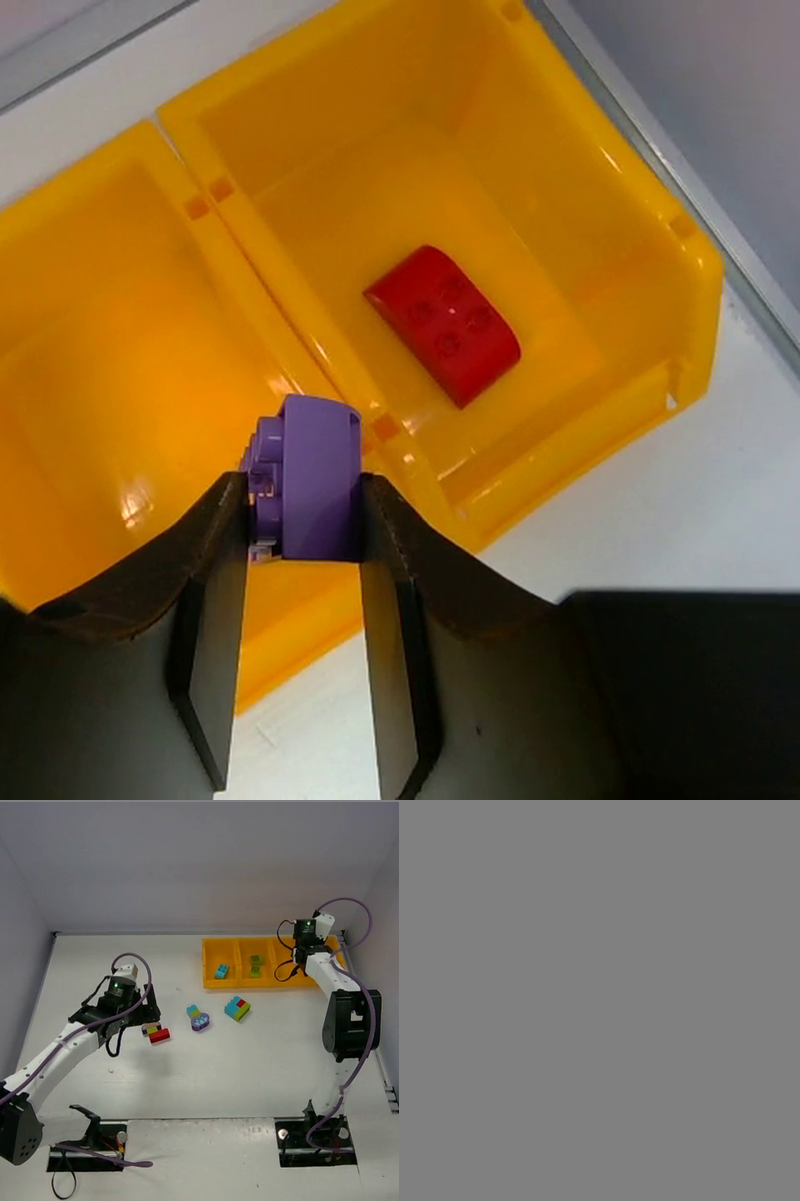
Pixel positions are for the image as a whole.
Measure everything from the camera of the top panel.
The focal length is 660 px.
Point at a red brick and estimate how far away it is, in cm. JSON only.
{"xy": [441, 325], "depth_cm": 25.3}
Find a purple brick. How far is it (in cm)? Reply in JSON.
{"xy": [312, 471], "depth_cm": 12.1}
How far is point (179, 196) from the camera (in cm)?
20.0
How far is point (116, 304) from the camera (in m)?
0.272
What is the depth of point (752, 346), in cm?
27.2
